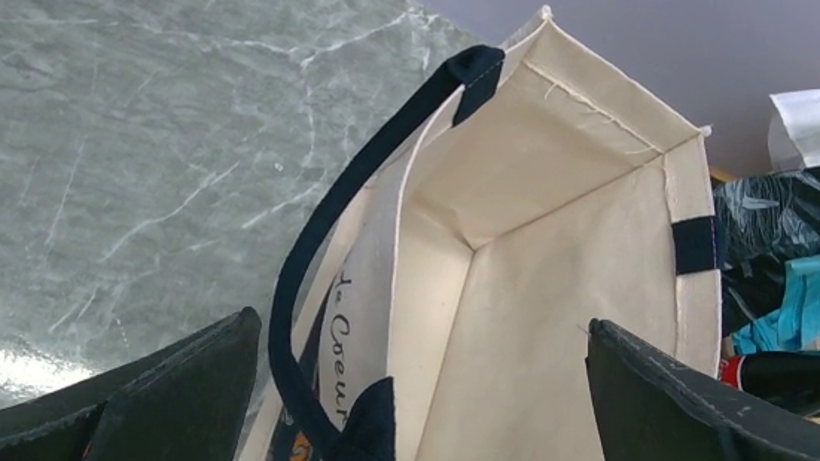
<question>Along the gripper's axis, how far is the canvas bag seen at (x=530, y=200) ahead of the jaws?
1. 2 in
2. 5 in
3. 10 in
4. 21 in</question>
<answer>3.</answer>
<question>Is the bottle seen at (x=811, y=382) leftward or rightward of the gripper?
1. left
2. right</question>
<answer>2.</answer>
<question>remaining end effector advance to the bottle seen at (x=811, y=382)?
1. 11 in
2. 5 in</question>
<answer>2.</answer>
<question>Check whether the navy strap handle seen at (x=359, y=449) sits less than 2 in away from the jaw tips.
1. Yes
2. No</question>
<answer>2.</answer>
<question>If I wanted my jaws lined up with the canvas bag seen at (x=530, y=200), how far would I slide sideways?
1. 3 in to the right
2. 3 in to the left</question>
<answer>1.</answer>
